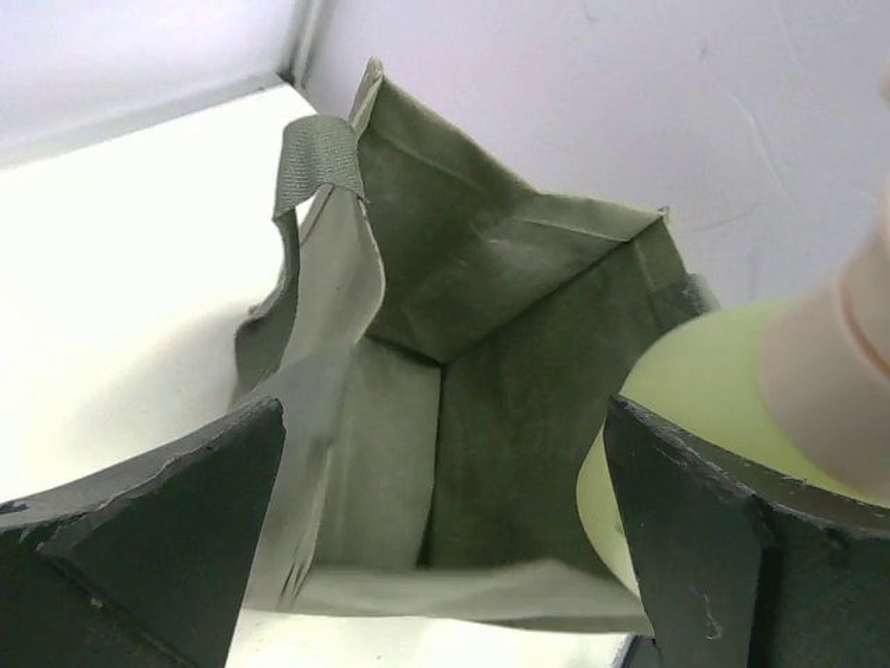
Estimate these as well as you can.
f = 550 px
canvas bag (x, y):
472,292
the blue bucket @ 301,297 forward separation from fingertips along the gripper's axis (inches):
not in the image
